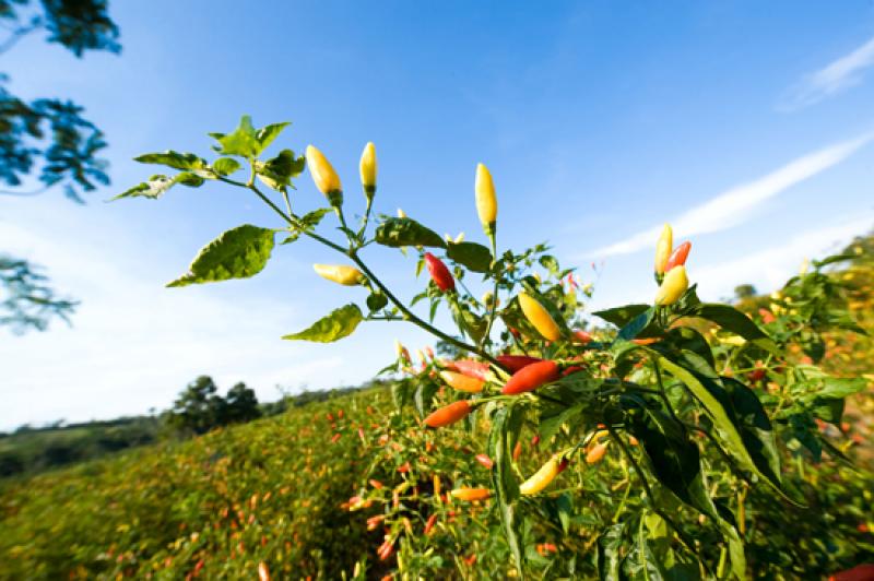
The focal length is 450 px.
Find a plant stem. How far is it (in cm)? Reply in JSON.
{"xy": [367, 273], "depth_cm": 25.0}
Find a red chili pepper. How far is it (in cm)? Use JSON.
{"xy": [531, 378], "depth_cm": 21.3}
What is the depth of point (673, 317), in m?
0.25
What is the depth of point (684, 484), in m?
0.20
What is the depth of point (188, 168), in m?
0.25
